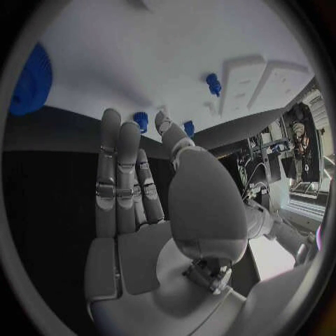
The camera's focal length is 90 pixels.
The spot at pixel 89,94 has a depth from the camera of 2.6 in.
The depth of the spot at pixel 161,79 is 3.1 in.
Relative to the camera, the spot at pixel 177,82 sits at a depth of 3.4 in.
Measured from the camera, the spot at pixel 146,92 is 3.6 in away.
The distance from the camera to the spot at pixel 128,67 is 2.3 in.
The spot at pixel 238,94 is at a depth of 3.9 in.
The range from the camera to the spot at pixel 236,84 is 3.2 in.
